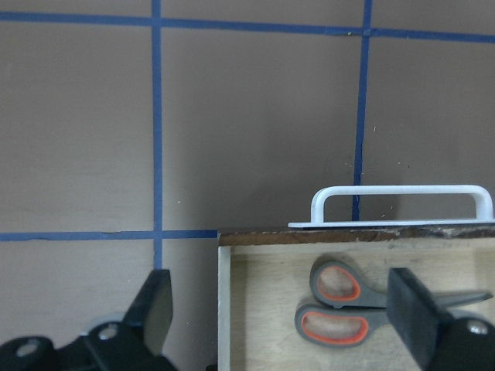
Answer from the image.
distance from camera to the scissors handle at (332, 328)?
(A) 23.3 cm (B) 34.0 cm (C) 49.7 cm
B
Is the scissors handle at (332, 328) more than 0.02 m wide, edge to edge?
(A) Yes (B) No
A
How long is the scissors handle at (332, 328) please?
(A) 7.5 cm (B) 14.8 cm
A
